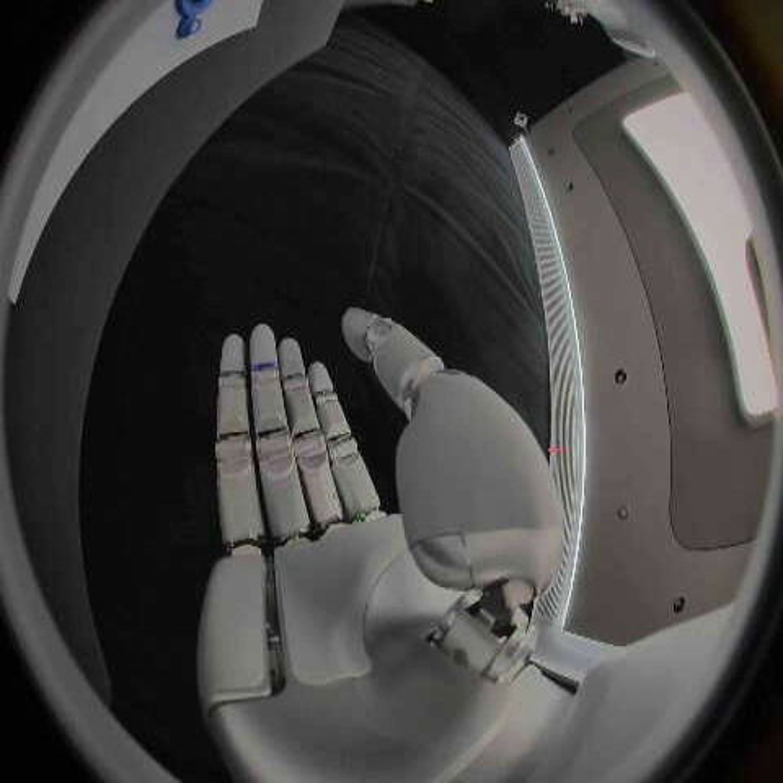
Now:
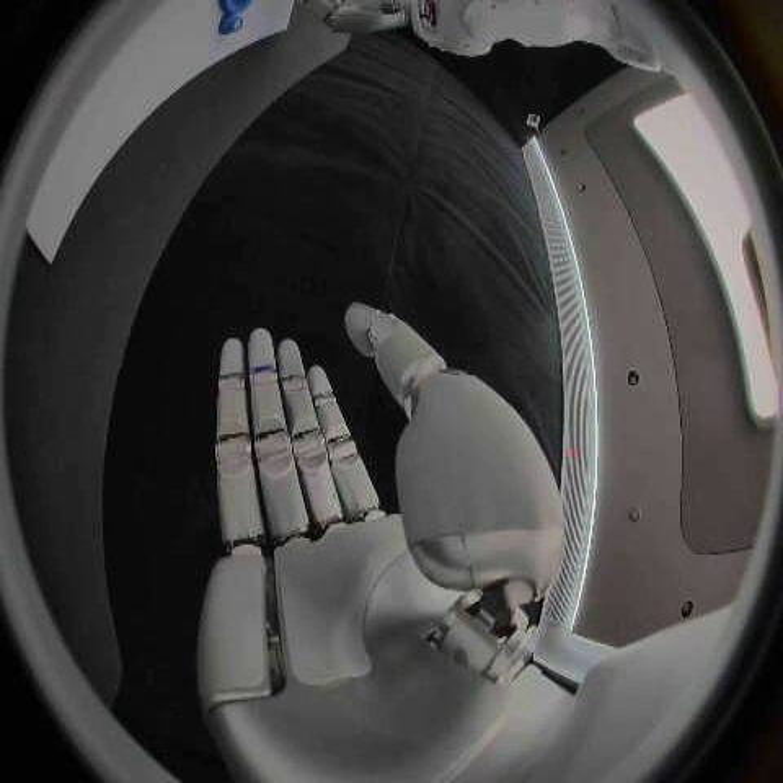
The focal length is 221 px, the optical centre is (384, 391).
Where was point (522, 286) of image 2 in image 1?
[509, 286]
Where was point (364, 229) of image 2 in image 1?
[346, 230]
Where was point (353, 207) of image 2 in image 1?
[335, 208]
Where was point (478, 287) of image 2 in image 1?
[464, 289]
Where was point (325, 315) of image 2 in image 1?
[305, 320]
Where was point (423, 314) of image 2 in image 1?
[407, 316]
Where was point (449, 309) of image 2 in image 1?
[434, 311]
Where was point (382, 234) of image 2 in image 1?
[365, 235]
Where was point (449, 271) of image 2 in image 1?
[434, 272]
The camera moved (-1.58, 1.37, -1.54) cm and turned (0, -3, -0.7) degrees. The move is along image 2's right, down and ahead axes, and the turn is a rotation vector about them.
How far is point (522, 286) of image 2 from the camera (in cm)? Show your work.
In image 1: (509, 286)
Lens distortion: too large to triangulate
Depth by eye ≈ 104.8 cm
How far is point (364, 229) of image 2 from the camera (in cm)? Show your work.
In image 1: (346, 230)
Lens distortion: too large to triangulate
Depth by eye ≈ 64.3 cm
